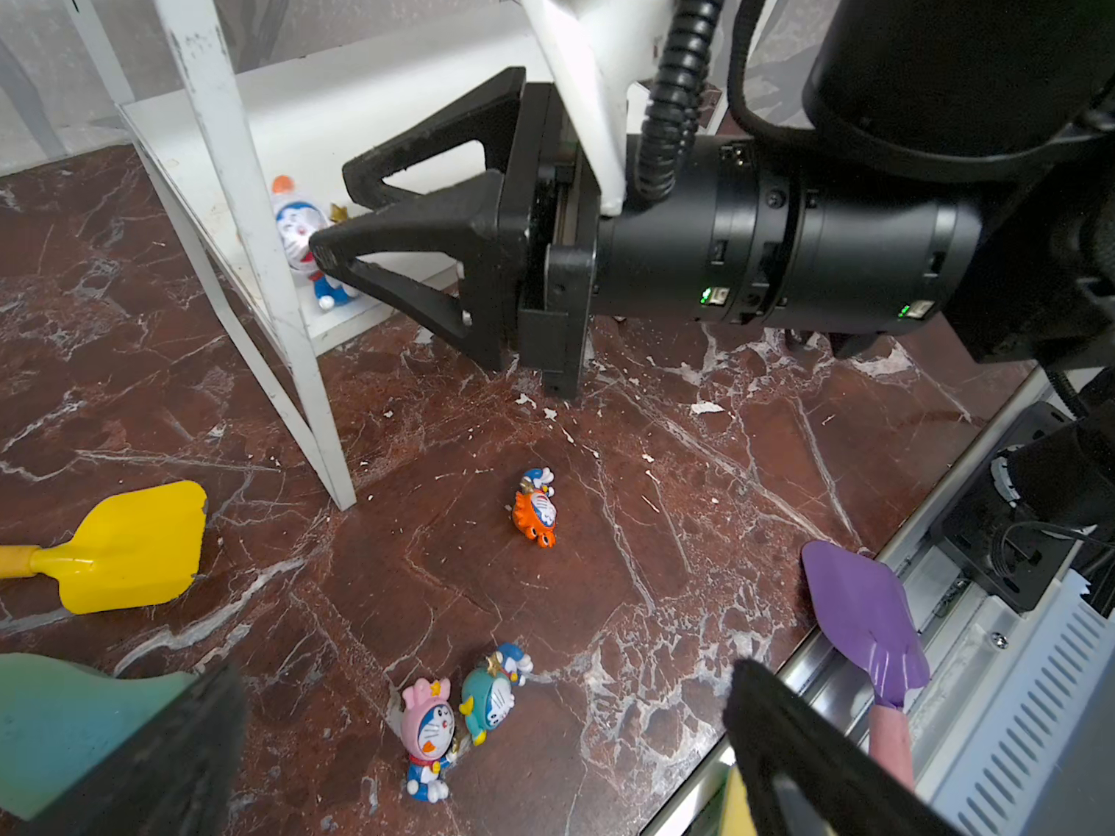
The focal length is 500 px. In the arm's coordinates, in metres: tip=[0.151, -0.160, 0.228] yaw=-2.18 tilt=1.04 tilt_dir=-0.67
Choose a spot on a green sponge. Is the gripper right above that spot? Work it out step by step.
Green sponge: at (27, 726)
Going straight down, the gripper lands at: (445, 729)
Error right in the image ≈ -0.204 m
Error up in the image ≈ 0.003 m
Image right, in the arm's axes = (cos(yaw), sin(yaw)) = (cos(-2.18), sin(-2.18)) = (-0.572, -0.820)
Image up, in the arm's axes = (-sin(yaw), cos(yaw)) = (0.820, -0.572)
Move = error right · image right + error up · image up = -0.204 · (-0.572, -0.820) + 0.003 · (0.820, -0.572) = (0.119, 0.166) m
Goal = tip + move = (0.151, -0.160) + (0.119, 0.166) = (0.270, 0.006) m
Length of the move = √(0.119² + 0.166²) = 0.204 m
Lined up (within 0.02 m)? 0.204 ≥ 0.02, so no
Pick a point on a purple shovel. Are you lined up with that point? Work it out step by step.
Purple shovel: at (867, 627)
Going straight down, the gripper lands at: (445, 729)
Error right in the image ≈ 0.261 m
Error up in the image ≈ 0.049 m
Image right, in the arm's axes = (cos(yaw), sin(yaw)) = (cos(-2.18), sin(-2.18)) = (-0.572, -0.820)
Image up, in the arm's axes = (-sin(yaw), cos(yaw)) = (0.820, -0.572)
Move = error right · image right + error up · image up = 0.261 · (-0.572, -0.820) + 0.049 · (0.820, -0.572) = (-0.109, -0.242) m
Goal = tip + move = (0.151, -0.160) + (-0.109, -0.242) = (0.042, -0.402) m
Length of the move = √((-0.109)² + (-0.242)²) = 0.265 m
Lined up (within 0.02 m)? 0.265 ≥ 0.02, so no
